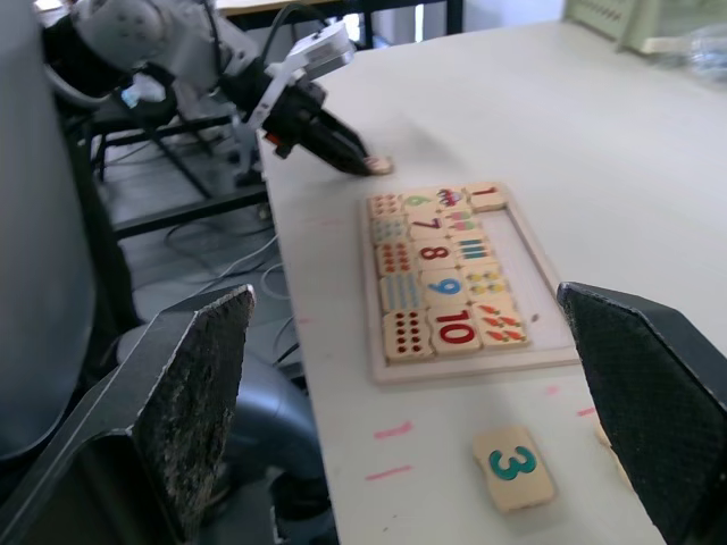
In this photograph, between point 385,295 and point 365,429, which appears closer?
point 365,429

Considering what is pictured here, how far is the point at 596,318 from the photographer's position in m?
0.09

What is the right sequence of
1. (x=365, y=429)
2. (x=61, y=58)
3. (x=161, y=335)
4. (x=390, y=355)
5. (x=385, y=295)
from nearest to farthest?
1. (x=161, y=335)
2. (x=365, y=429)
3. (x=390, y=355)
4. (x=385, y=295)
5. (x=61, y=58)

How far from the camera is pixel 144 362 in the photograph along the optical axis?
65 millimetres

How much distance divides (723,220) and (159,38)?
45.1 centimetres

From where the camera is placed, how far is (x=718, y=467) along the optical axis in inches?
2.30

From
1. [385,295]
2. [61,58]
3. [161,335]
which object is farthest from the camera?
[61,58]

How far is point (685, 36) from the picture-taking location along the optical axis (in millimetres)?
541

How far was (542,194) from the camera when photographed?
1.227ft

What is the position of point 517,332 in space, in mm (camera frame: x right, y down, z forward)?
(91, 37, 262)

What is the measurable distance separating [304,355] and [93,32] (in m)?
0.29

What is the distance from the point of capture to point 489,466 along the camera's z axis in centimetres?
20.6

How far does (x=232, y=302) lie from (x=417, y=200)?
0.30 meters

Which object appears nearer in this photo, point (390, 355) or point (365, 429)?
point (365, 429)

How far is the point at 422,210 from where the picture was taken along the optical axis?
36.7 cm

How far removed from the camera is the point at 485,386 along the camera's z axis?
0.24 metres

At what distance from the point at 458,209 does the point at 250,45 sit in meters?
0.23

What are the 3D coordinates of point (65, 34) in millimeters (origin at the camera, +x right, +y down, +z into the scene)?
(-226, -178, 333)

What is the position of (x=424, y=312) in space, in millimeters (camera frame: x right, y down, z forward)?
(39, 28, 281)

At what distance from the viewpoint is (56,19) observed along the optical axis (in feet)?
1.09

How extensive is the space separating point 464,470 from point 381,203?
23.2cm

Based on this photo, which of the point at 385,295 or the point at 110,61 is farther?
the point at 110,61

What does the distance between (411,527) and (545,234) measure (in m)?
0.23
